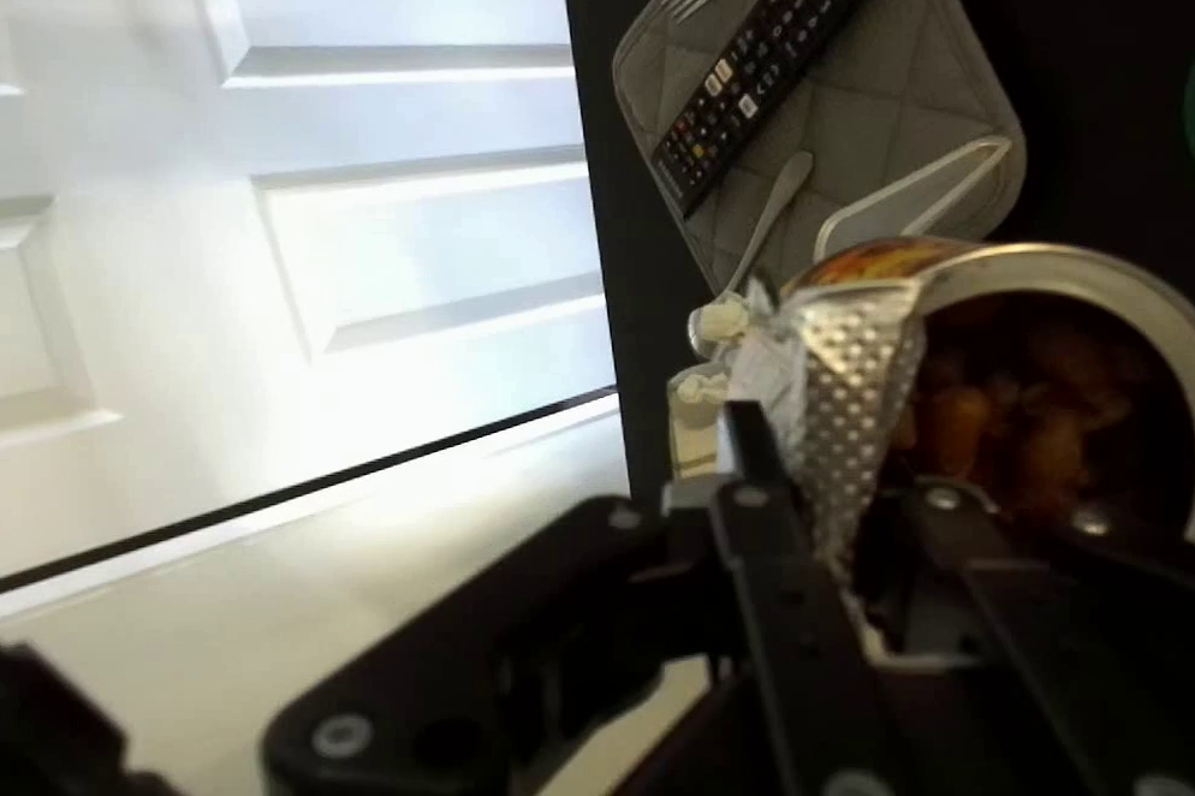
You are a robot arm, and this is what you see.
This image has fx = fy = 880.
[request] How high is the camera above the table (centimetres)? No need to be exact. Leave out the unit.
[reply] 38
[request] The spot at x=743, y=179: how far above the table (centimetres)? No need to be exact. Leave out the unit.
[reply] 2
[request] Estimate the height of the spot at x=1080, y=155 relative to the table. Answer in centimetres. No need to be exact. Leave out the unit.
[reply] 0
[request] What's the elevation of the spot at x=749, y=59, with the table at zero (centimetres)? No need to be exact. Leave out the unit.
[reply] 4
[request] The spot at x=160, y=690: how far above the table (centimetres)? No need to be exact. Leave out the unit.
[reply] 31
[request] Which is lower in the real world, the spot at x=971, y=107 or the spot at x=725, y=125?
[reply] spot at x=971, y=107
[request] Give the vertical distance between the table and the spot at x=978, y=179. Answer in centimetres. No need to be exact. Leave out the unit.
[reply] 3
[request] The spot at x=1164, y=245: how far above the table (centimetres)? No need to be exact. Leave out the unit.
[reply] 0
